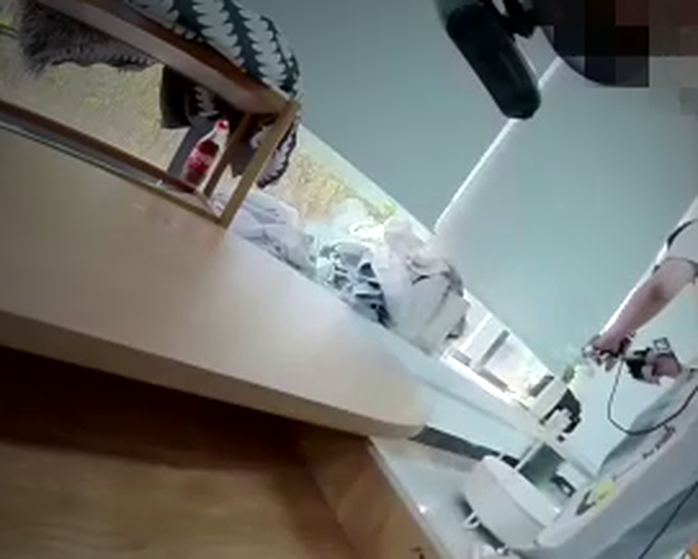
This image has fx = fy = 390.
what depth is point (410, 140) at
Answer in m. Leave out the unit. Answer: 1.33
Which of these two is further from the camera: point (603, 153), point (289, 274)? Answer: point (603, 153)
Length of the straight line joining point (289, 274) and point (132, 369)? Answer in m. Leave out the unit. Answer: 0.46
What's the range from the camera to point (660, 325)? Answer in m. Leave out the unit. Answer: 2.35
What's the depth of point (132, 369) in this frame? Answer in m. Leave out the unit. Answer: 0.16
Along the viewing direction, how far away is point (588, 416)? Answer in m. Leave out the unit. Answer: 2.30
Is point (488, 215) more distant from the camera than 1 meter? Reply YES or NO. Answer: YES
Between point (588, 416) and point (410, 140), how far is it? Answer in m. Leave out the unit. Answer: 2.18
